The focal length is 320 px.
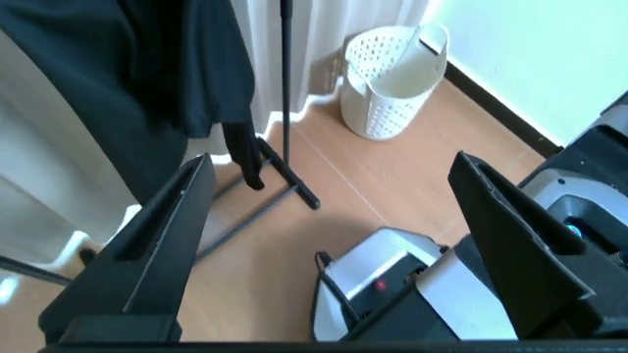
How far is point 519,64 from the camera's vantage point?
136.5cm

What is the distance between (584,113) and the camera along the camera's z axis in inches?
49.79

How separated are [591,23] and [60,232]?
1944 millimetres

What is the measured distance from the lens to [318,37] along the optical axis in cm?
114.0

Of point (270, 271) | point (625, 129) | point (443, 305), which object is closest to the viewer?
point (443, 305)

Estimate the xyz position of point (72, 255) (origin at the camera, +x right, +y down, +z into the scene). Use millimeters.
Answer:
(-861, 282, 1132)

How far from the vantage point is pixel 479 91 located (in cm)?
157.9

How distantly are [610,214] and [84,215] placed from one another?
1.243 m

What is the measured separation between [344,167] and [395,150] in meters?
0.258

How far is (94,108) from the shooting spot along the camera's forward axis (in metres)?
0.384

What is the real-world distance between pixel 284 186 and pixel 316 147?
243 millimetres

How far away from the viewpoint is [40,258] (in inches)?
40.91

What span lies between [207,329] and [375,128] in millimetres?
988

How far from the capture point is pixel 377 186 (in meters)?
1.348

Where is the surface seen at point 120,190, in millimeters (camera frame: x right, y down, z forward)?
(-639, 45, 1056)

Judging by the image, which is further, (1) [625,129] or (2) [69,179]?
(2) [69,179]

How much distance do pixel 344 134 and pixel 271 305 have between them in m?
0.790

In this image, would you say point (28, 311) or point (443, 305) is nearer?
point (443, 305)

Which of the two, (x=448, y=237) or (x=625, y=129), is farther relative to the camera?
(x=448, y=237)

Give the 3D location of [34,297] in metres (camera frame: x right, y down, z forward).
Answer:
(-0.946, 0.413, 1.076)

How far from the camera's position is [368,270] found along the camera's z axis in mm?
930

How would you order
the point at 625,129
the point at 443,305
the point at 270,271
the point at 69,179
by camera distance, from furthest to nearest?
the point at 270,271 → the point at 69,179 → the point at 625,129 → the point at 443,305

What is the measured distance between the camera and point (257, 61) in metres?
1.029
